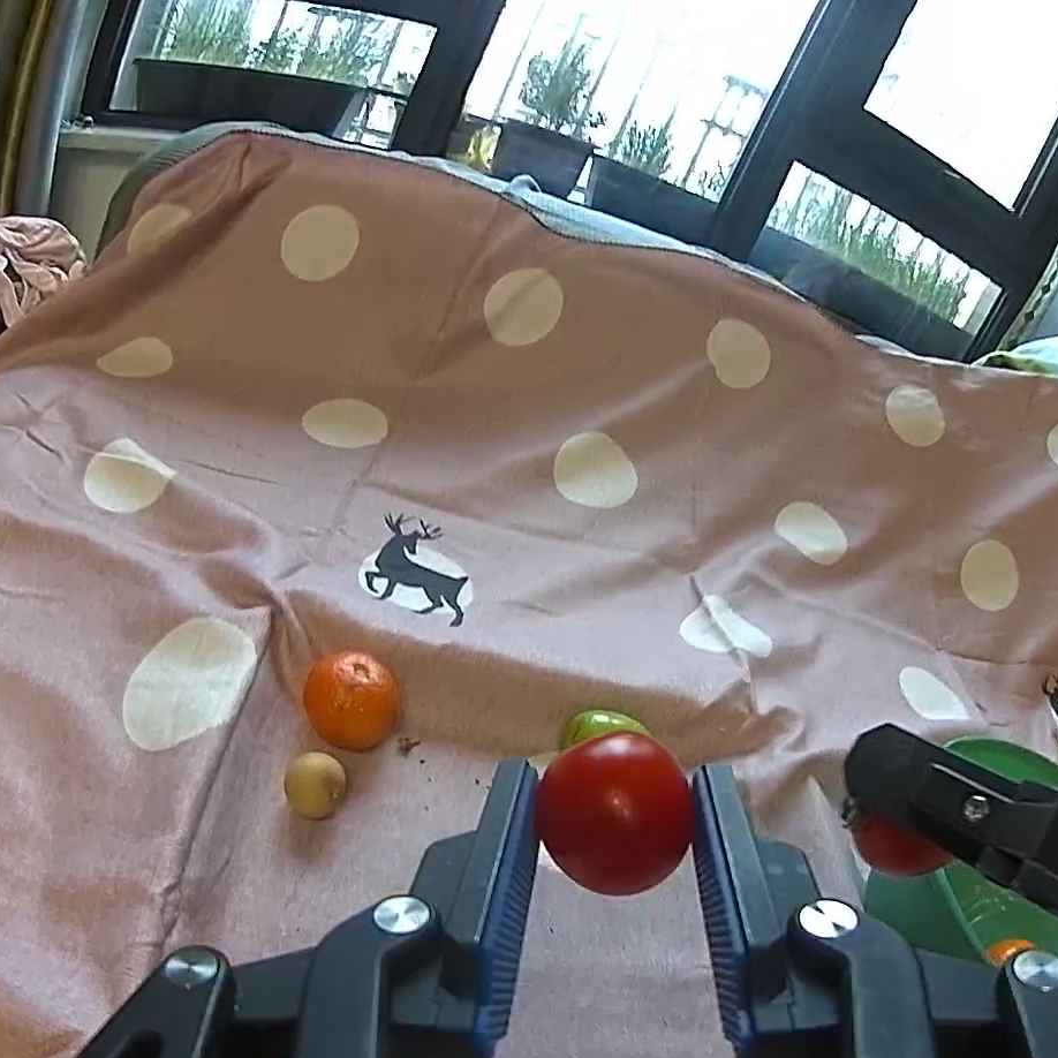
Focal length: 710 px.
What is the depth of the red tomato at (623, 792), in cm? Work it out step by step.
Real size: about 2.8 cm
Edges: (577, 884), (652, 738)
Size in pixels = sqrt((652 - 577)^2 + (884 - 738)^2) = 164 px
Distance = focal length * real size / size in pixels = 710 * 2.8 / 164 = 12.1 cm
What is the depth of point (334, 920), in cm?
22.7
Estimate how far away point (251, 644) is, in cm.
27.3
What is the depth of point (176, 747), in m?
0.225
